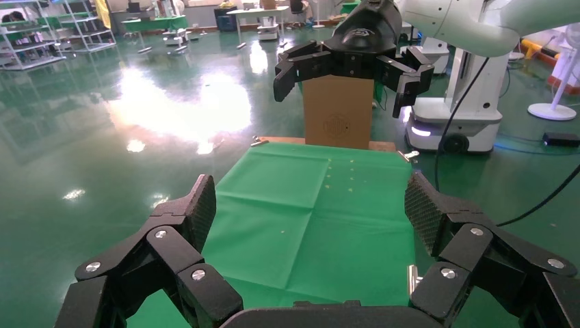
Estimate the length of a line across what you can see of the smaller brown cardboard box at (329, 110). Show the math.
Actual span ≈ 39.7 cm
Opposite edges: (303, 109), (371, 113)
Apparent span = √((371 − 303)² + (113 − 109)²) = 68 px
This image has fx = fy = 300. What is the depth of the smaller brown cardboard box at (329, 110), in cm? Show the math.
Distance from the camera = focal length × actual span ÷ apparent span = 300 × 39.7 ÷ 68 = 175.1 cm
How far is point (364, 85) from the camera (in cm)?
163.1
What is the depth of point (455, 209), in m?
0.119
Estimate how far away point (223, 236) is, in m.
0.752
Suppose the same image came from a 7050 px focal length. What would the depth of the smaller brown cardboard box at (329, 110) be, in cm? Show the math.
Distance from the camera = focal length × actual span ÷ apparent span = 7050 × 39.7 ÷ 68 = 4116.0 cm
